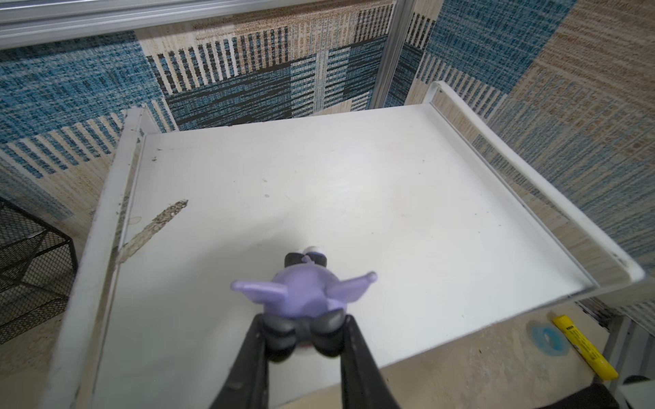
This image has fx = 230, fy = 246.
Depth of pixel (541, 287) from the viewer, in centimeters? 14.6 cm.
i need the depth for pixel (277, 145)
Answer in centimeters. 20.3 cm.
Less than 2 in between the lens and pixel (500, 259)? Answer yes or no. No.
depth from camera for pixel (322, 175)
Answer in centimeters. 18.7 cm.
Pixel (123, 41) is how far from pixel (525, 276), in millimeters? 492 mm.
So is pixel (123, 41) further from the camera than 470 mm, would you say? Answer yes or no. No.
